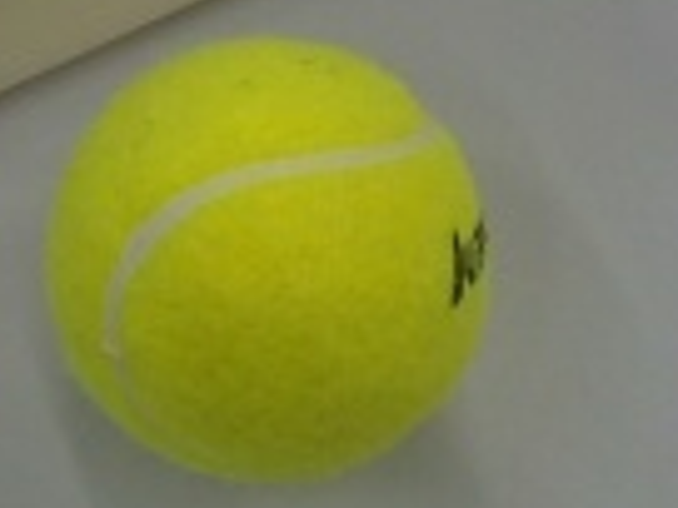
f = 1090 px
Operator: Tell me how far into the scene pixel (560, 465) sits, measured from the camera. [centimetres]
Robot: The estimated depth of pixel (560, 465) from the camera is 19 cm.
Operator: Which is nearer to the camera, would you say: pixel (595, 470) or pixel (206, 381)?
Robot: Of the two, pixel (595, 470) and pixel (206, 381), the one nearest the camera is pixel (206, 381).
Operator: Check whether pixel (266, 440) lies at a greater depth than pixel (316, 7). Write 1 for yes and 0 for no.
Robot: 0
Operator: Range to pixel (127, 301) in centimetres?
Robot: The depth of pixel (127, 301) is 14 cm.
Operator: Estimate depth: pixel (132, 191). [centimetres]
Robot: Pixel (132, 191) has a depth from the camera of 14 cm.
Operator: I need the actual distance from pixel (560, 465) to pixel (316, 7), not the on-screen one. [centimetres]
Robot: Measured point to point, pixel (560, 465) and pixel (316, 7) are 11 cm apart.
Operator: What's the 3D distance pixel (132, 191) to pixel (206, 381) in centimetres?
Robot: The vector from pixel (132, 191) to pixel (206, 381) has a length of 3 cm.
